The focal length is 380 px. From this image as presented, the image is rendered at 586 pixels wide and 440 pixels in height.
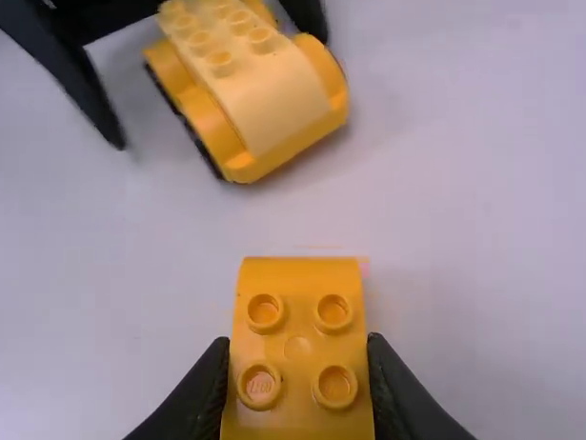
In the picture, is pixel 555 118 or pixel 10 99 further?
pixel 10 99

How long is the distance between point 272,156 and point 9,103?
20.0 cm

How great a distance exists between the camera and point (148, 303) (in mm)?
135

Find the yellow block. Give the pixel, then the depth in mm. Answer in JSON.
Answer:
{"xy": [298, 346], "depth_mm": 86}

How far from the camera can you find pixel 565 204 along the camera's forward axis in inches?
4.72

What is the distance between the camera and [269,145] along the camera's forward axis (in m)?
0.127

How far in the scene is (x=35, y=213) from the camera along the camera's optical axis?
0.173 meters

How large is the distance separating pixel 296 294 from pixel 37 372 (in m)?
0.105

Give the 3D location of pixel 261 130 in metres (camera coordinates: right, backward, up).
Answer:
(-0.010, -0.124, 0.030)

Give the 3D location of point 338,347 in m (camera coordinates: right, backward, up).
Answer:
(0.011, -0.086, -0.029)

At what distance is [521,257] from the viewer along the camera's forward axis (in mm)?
115

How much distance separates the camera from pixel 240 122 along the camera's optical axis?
0.403ft

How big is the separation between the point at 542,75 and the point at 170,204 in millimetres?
161

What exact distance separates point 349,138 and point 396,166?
0.95 inches

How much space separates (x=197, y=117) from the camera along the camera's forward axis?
0.429 feet

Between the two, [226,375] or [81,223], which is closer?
[226,375]

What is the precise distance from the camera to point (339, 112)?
0.440ft
